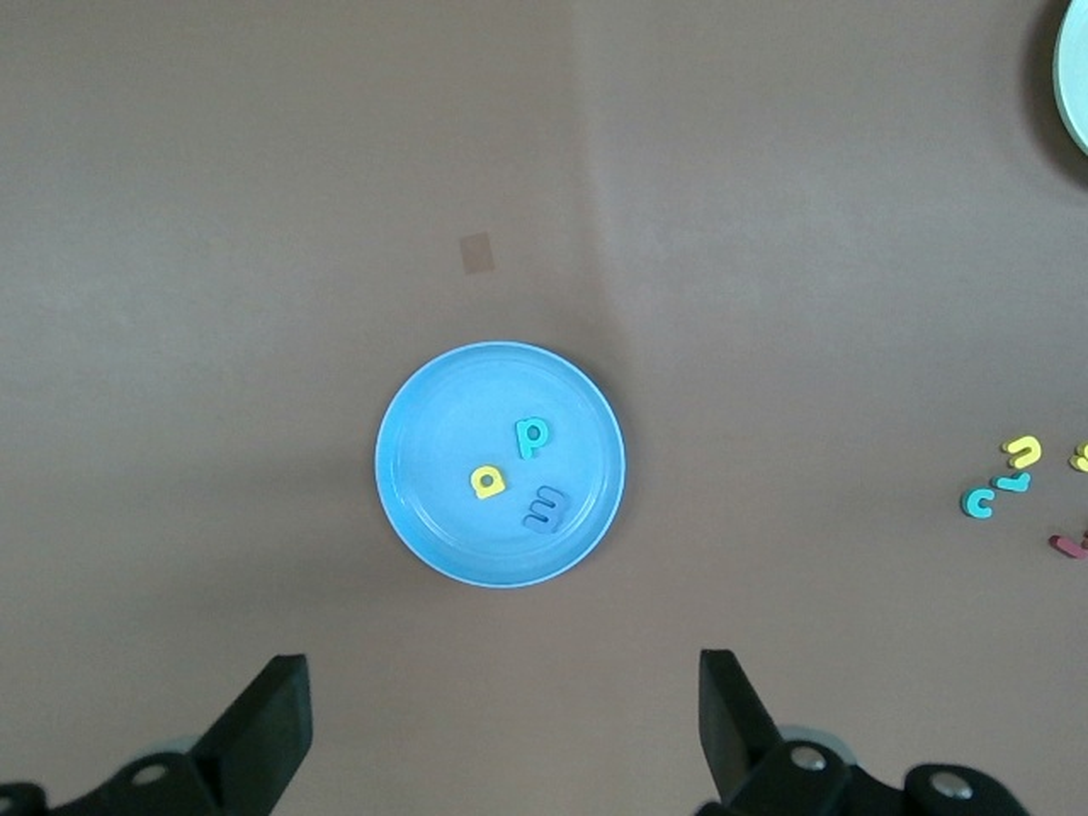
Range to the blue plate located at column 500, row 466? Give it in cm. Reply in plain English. The camera is 54.0 cm from the blue plate located at column 500, row 466.
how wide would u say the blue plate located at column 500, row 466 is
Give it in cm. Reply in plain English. Close to 19.8 cm.
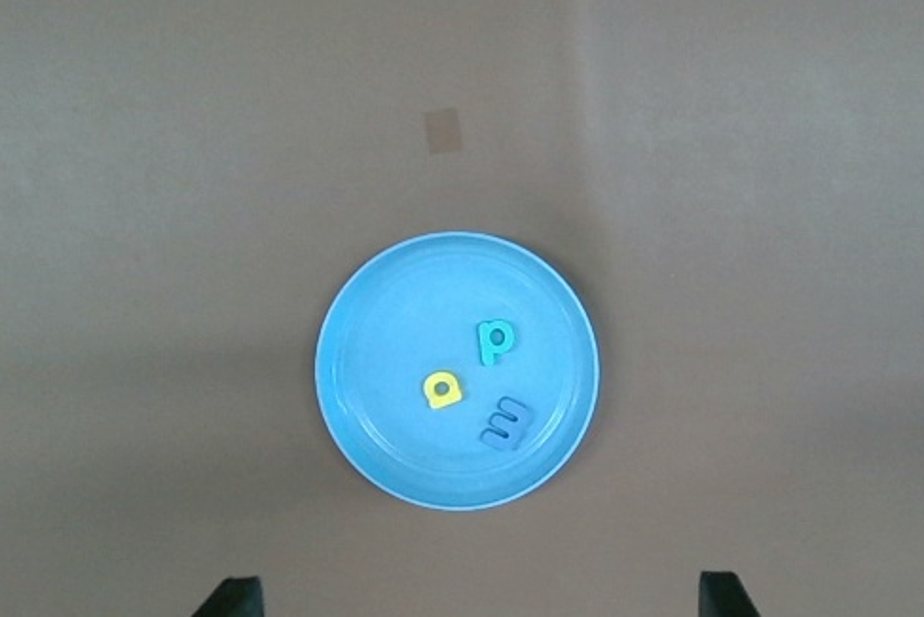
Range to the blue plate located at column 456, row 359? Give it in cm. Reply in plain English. The camera is 53.3 cm from the blue plate located at column 456, row 359.
